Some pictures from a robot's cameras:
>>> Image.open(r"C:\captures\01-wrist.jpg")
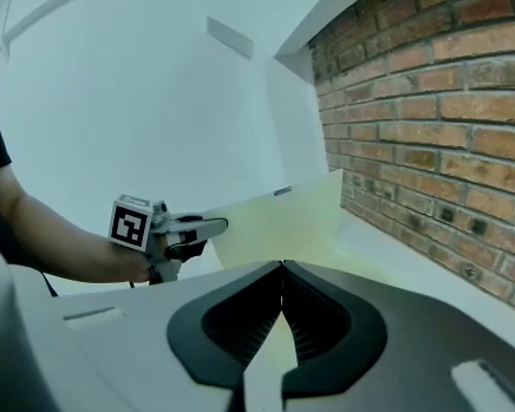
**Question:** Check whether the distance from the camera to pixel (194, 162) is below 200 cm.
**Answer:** yes

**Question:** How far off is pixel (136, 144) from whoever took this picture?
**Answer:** 70.6 cm

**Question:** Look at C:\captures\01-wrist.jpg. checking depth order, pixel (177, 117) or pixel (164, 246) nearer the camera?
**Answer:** pixel (164, 246)

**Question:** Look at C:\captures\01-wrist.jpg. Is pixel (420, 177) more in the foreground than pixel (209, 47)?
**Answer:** yes

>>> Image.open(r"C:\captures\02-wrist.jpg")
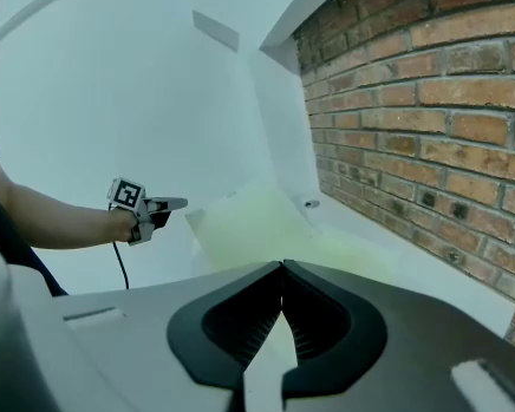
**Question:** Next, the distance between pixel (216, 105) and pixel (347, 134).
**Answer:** 56.9 cm

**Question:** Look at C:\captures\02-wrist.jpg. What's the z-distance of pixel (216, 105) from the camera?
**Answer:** 71.1 cm

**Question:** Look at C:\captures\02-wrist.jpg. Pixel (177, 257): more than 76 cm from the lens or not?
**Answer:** yes

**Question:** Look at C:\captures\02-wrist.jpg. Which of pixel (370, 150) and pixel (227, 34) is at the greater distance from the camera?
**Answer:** pixel (227, 34)

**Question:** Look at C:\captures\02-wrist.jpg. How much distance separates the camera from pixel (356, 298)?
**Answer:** 6.4 cm

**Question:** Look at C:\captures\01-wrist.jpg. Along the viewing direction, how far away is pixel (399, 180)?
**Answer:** 38.1 cm

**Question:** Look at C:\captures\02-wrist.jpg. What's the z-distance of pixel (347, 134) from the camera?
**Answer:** 48.6 cm

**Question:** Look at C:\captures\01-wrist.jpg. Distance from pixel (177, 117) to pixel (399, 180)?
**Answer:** 85.6 cm

